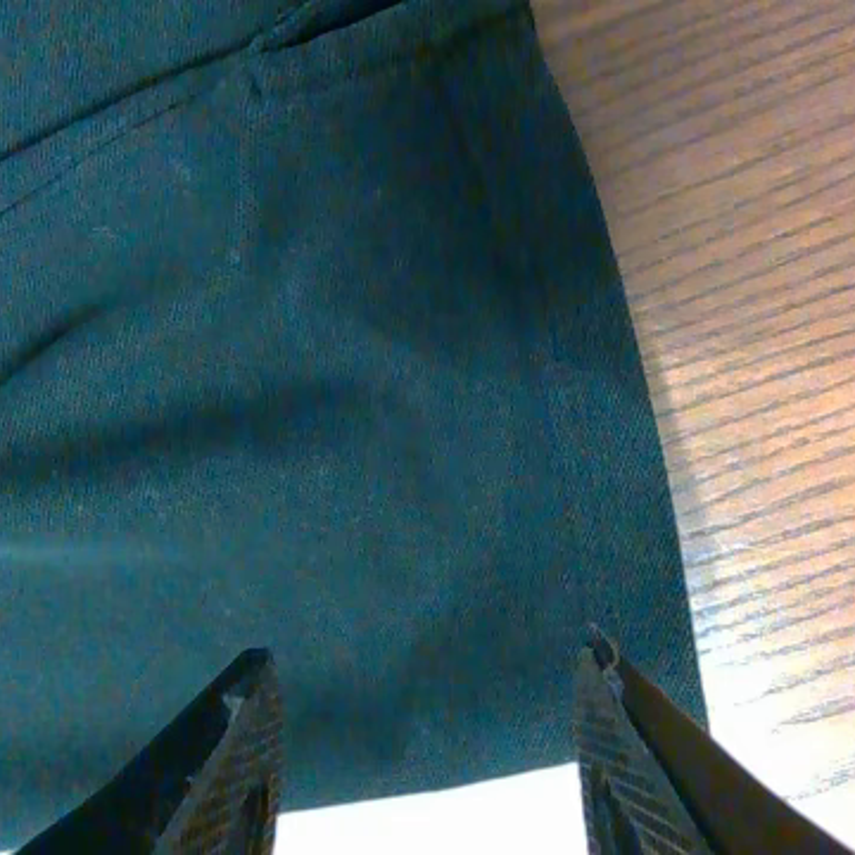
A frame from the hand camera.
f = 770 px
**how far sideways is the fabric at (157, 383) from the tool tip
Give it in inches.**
2.1 in left.

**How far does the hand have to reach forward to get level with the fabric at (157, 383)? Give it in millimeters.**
73 mm.

